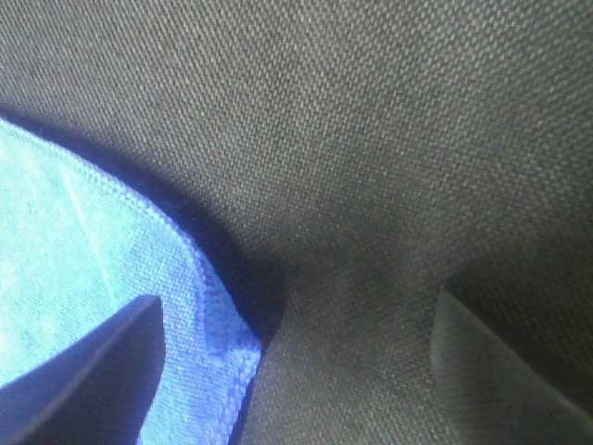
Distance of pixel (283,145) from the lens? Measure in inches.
It's roughly 5.2 inches from the lens.
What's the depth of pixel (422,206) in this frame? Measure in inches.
4.8 inches, roughly.
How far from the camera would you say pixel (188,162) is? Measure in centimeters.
Looks like 14.4 centimeters.
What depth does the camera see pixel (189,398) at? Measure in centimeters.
Approximately 14.6 centimeters.
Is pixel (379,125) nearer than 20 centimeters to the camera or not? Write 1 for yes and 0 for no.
1
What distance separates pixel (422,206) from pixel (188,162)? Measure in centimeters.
About 7.1 centimeters.
